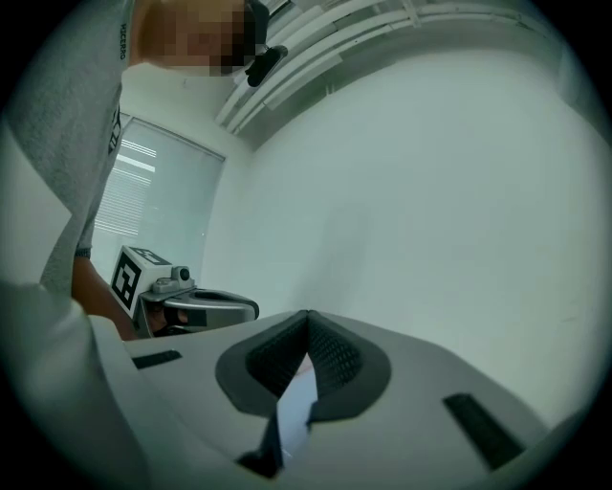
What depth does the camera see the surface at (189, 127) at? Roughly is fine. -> about 93 centimetres
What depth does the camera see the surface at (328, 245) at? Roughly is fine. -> about 61 centimetres
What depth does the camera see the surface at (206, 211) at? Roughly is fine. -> about 117 centimetres
